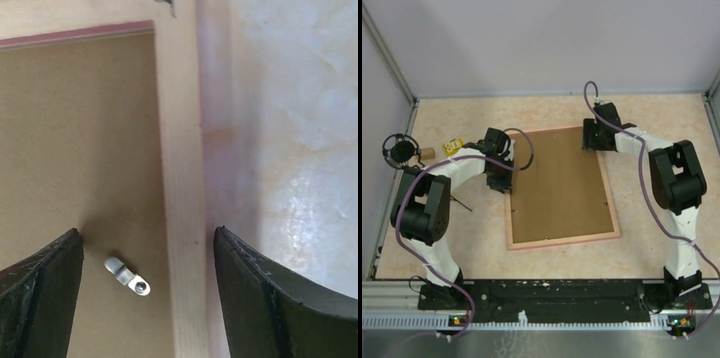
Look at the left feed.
Is the small metal clip located at (127, 275) at a distance of less than 1cm from the tips of the gripper fingers? True or false?
False

